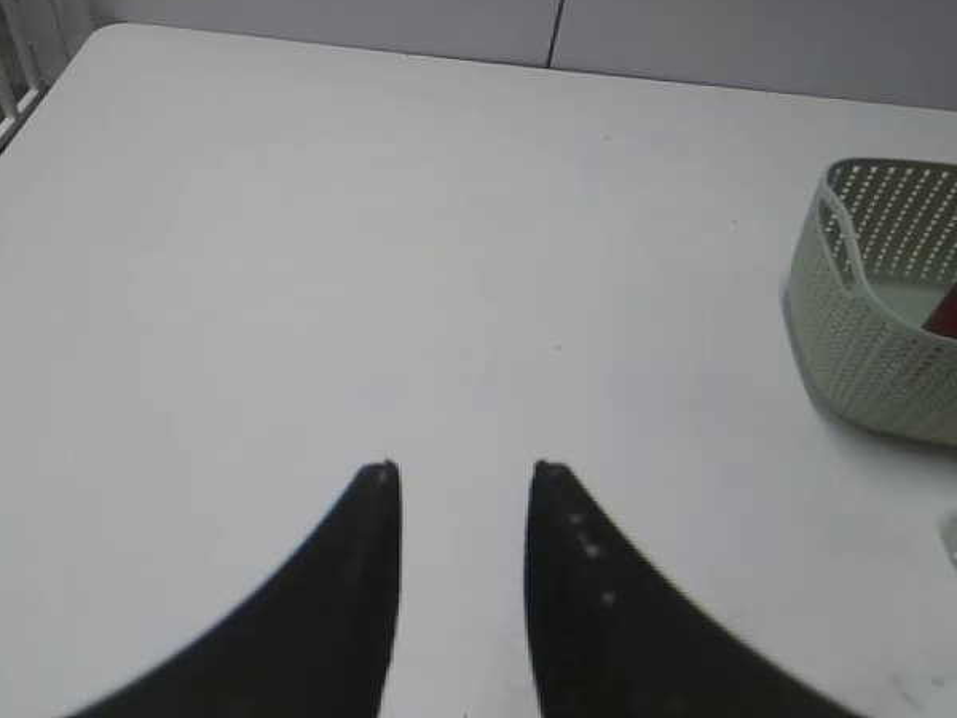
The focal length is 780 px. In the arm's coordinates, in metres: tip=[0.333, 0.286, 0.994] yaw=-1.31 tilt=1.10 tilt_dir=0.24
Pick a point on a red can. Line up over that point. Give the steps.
Red can: pixel (941, 313)
Going straight down, the gripper lands: below the picture
Error right in the picture ≈ 0.248 m
Error up in the picture ≈ 0.209 m
Picture right, in the arm's axes = (cos(yaw), sin(yaw)) = (cos(-1.31), sin(-1.31)) = (0.258, -0.966)
Picture up, in the arm's axes = (-sin(yaw), cos(yaw)) = (0.966, 0.258)
Move = error right · picture right + error up · picture up = 0.248 · (0.258, -0.966) + 0.209 · (0.966, 0.258) = (0.266, -0.186) m
Target = tip + move = (0.333, 0.286) + (0.266, -0.186) = (0.599, 0.100) m
Distance to move = √(0.266² + (-0.186)²) = 0.325 m
Lined up to begin with (within 0.02 m)? 0.325 ≥ 0.02, so no
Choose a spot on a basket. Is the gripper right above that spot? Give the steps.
Basket: pixel (854, 353)
Going straight down, the gripper lands: below the picture
Error right in the picture ≈ 0.191 m
Error up in the picture ≈ 0.177 m
Picture right, in the arm's axes = (cos(yaw), sin(yaw)) = (cos(-1.31), sin(-1.31)) = (0.258, -0.966)
Picture up, in the arm's axes = (-sin(yaw), cos(yaw)) = (0.966, 0.258)
Move = error right · picture right + error up · picture up = 0.191 · (0.258, -0.966) + 0.177 · (0.966, 0.258) = (0.220, -0.139) m
Target = tip + move = (0.333, 0.286) + (0.220, -0.139) = (0.553, 0.147) m
Distance to move = √(0.220² + (-0.139)²) = 0.260 m
Lined up (within 0.02 m)? 0.260 ≥ 0.02, so no
